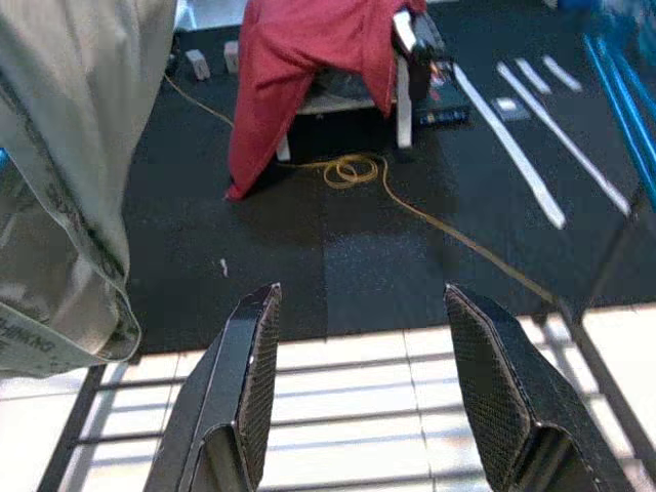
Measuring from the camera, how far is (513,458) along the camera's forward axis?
0.072m

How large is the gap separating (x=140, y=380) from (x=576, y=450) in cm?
100.0

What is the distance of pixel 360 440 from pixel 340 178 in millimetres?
800

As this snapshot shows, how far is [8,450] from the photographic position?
0.827 m

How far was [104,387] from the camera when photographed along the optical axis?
2.965ft

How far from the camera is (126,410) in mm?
864

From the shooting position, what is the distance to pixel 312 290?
1021mm

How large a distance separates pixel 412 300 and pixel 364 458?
1.158ft

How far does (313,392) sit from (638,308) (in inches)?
27.93

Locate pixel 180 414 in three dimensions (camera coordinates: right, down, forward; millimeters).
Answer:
(-26, 30, 71)

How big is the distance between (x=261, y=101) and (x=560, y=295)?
89.2 centimetres

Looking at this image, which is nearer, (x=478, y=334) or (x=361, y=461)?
(x=478, y=334)

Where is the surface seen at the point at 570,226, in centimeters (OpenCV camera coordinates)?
(62.1, -3.2, 105.8)

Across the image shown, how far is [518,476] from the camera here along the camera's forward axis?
0.244 feet

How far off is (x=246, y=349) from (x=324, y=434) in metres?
0.799

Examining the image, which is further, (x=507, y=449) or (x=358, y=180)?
(x=358, y=180)

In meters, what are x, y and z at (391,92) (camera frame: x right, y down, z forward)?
(0.169, -0.396, 1.124)

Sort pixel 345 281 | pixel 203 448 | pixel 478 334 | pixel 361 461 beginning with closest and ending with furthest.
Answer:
pixel 203 448 < pixel 478 334 < pixel 361 461 < pixel 345 281

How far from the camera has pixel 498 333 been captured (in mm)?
84

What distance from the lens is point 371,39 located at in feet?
3.499

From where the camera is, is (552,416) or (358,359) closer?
(552,416)

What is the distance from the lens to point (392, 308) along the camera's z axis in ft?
3.107

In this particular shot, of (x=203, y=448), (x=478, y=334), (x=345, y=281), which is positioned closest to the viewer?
(x=203, y=448)
